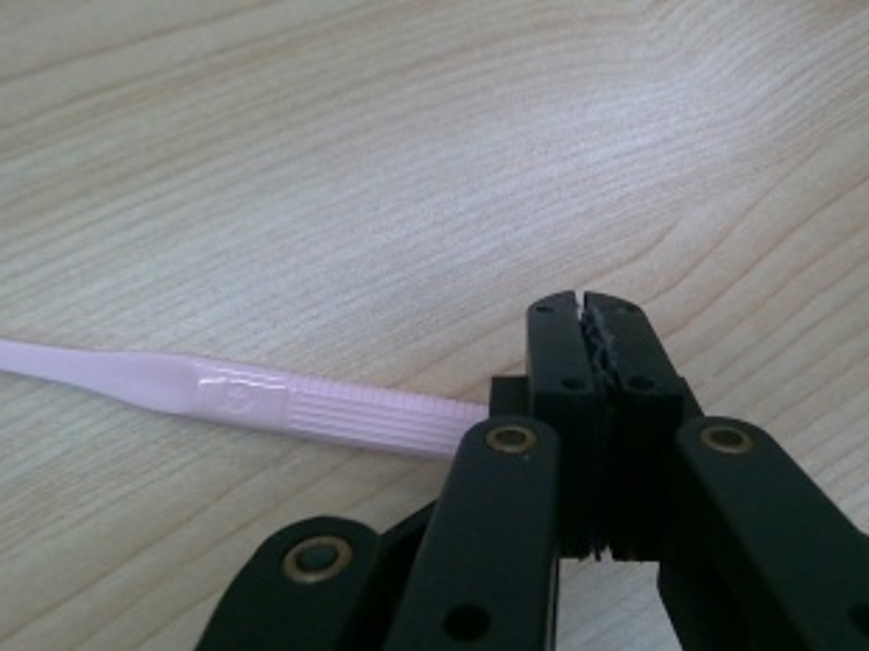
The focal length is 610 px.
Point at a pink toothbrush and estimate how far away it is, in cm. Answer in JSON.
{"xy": [356, 414], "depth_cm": 12.7}
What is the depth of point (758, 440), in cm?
7.4
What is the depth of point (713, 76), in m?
0.144
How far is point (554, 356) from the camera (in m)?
0.087
